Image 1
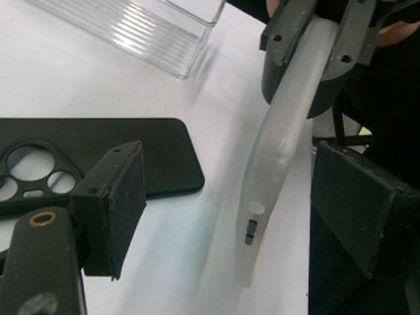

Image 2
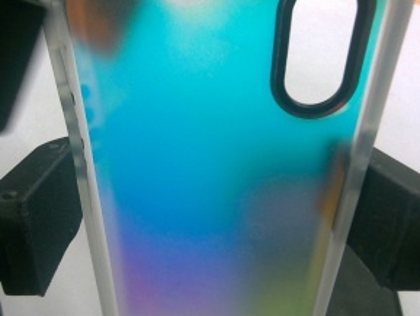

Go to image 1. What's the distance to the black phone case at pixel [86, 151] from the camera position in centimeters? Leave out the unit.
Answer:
21.6
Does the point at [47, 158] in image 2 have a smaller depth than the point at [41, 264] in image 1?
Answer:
nope
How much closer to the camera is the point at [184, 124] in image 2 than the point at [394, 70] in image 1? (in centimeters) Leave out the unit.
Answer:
19.2
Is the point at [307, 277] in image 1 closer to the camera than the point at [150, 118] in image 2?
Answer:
nope
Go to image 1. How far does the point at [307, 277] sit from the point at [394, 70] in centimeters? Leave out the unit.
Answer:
20.3
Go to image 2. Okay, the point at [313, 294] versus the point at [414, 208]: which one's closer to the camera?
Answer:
point at [414, 208]
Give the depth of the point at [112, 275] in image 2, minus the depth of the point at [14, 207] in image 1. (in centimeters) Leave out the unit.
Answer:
-8.4
